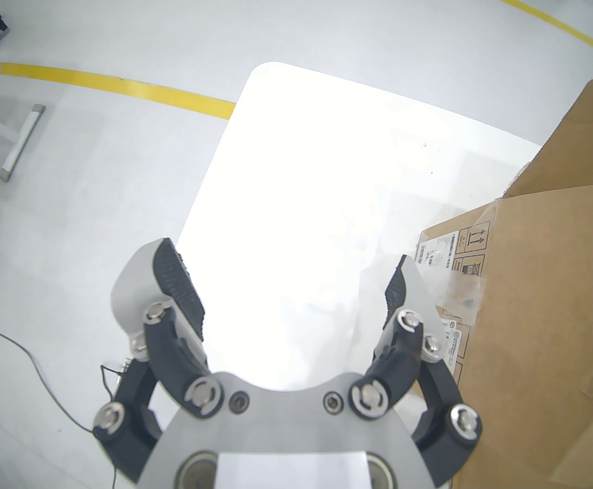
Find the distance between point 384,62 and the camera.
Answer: About 112.7 cm.
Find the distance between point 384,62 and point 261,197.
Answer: Looks like 128.6 cm.
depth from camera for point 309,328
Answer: 36.2 cm, roughly.
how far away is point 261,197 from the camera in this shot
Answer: 39.4 cm.
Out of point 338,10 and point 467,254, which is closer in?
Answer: Point 467,254, it seems.
